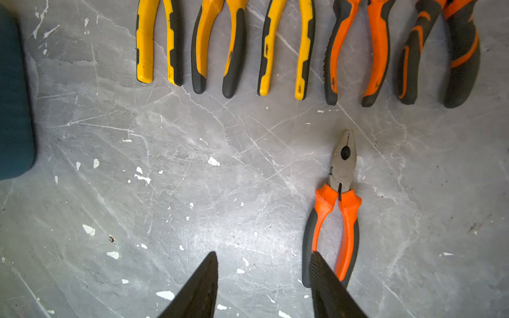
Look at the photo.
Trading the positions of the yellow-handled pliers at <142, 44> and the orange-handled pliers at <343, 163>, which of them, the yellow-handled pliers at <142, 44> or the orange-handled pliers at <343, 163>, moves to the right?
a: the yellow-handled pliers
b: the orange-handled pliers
a
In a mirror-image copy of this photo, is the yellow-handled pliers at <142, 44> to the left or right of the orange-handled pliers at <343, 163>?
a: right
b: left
a
